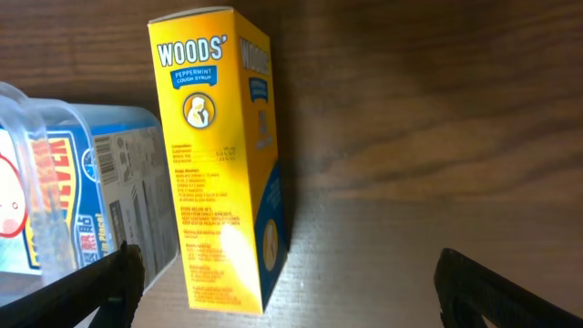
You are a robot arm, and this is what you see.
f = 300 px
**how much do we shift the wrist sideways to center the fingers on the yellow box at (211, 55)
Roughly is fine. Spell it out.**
thirty-three millimetres to the left

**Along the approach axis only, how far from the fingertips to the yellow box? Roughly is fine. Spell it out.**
sixty-two millimetres

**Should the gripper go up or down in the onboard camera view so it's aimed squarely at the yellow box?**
up

